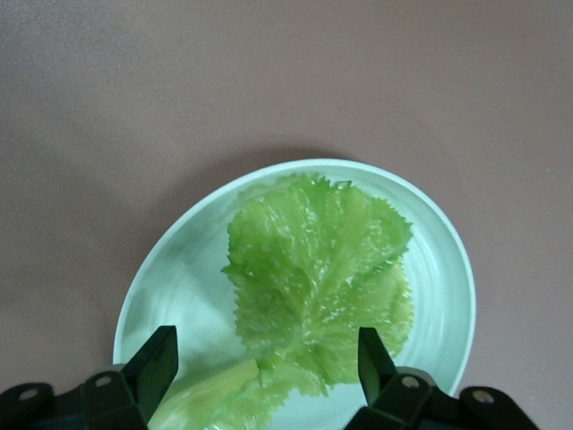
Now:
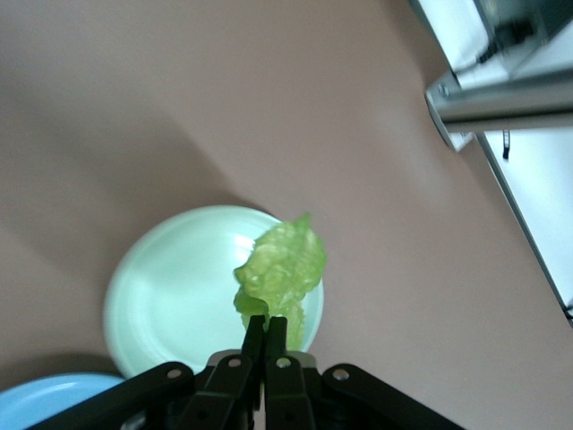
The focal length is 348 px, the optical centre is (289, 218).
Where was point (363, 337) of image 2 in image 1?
[519, 358]
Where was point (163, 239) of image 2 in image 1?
[195, 229]
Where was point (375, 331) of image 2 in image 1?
[537, 348]
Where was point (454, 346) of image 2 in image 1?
out of view
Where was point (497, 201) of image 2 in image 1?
out of view
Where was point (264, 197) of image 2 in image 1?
[360, 142]
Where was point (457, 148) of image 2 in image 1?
out of view
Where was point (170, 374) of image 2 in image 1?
on the gripper
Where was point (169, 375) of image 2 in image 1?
on the gripper
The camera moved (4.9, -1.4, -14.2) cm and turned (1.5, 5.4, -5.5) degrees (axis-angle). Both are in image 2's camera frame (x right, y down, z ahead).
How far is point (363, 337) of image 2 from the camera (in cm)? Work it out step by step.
In image 1: (519, 358)
Lens distortion: small
Without the rotation = (519, 358) rotated by (-1.5, -5.4, 5.5) degrees = (463, 380)
Shift in x = 463 - 363 = 100 px
Pixels from centre = 463 - 289 = 174 px
Depth = (focal length · move right - pixels from centre · move ahead) / shift = (348 · 4.9 - 174 · (-14.2)) / 100 = (1705.2 - (-2470.8)) / 100 = 4176 / 100 = 41.8 cm
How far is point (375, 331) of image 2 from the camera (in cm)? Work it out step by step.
In image 1: (537, 348)
Lens distortion: small
Without the rotation = (537, 348) rotated by (-1.5, -5.4, 5.5) degrees = (480, 371)
Shift in x = 480 - 375 = 105 px
Pixels from centre = 480 - 289 = 191 px
Depth = (focal length · move right - pixels from centre · move ahead) / shift = (348 · 4.9 - 191 · (-14.2)) / 105 = (1705.2 - (-2712.2)) / 105 = 4417.4 / 105 = 42.1 cm
